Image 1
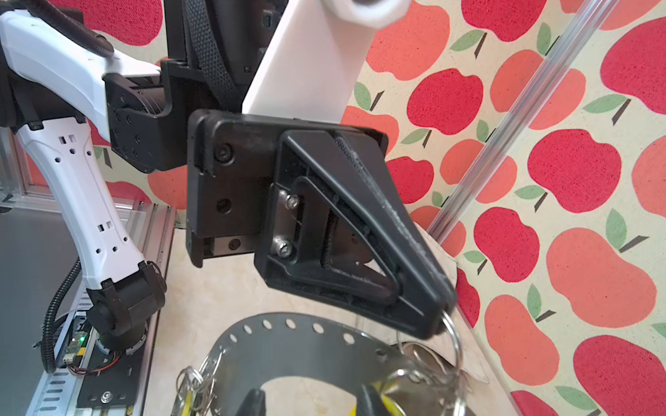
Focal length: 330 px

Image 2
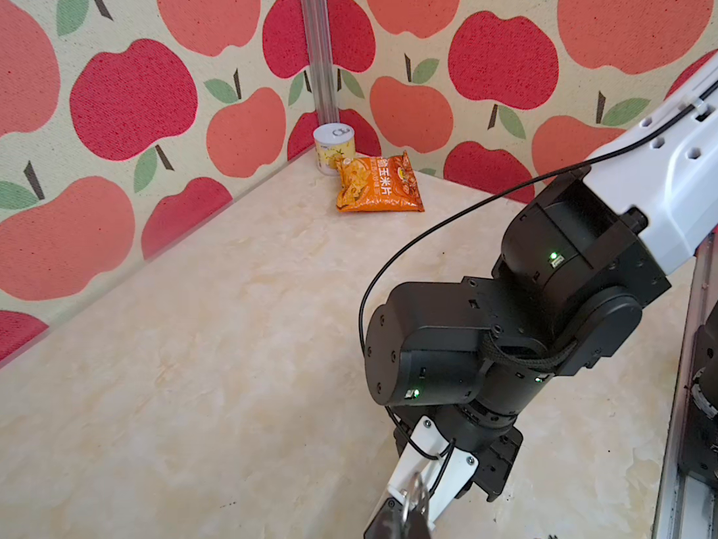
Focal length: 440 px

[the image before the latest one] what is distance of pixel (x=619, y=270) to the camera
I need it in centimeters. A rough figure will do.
61 cm
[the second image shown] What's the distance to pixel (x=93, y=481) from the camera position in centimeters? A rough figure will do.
46 cm
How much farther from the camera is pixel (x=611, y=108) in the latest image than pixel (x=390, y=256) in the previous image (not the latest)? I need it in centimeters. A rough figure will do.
53 cm
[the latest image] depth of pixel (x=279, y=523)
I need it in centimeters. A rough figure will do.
41 cm
